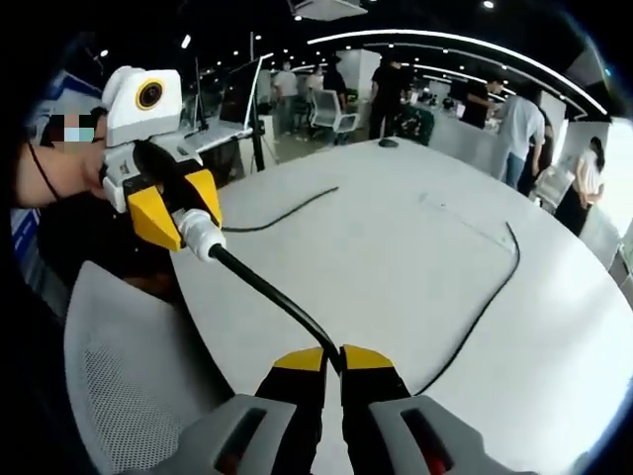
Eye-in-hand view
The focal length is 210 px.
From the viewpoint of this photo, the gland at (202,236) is 9.2 cm away.
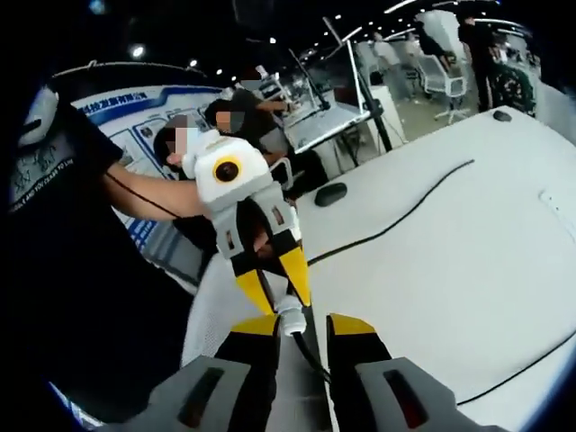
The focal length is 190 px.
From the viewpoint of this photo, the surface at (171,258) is 117.0 cm away.
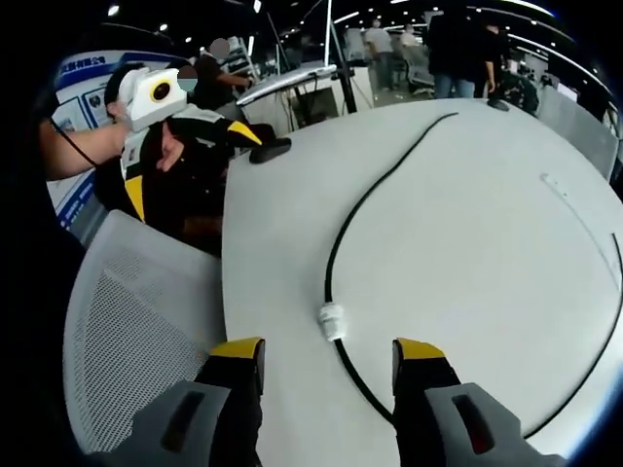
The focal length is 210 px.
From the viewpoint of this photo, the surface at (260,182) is 35.5 cm away.
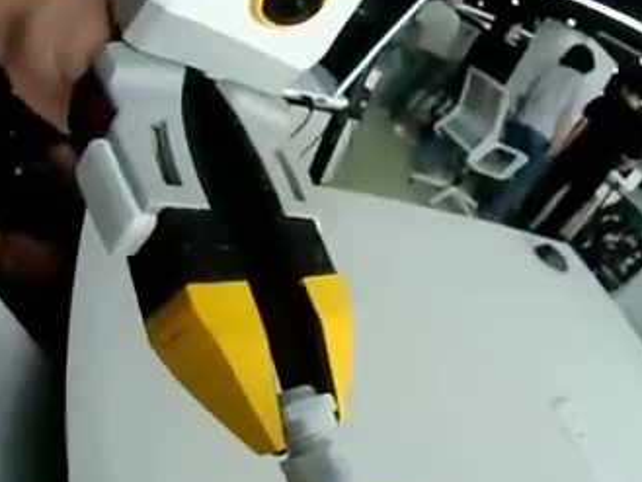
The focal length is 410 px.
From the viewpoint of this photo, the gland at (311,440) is 10.2 cm away.
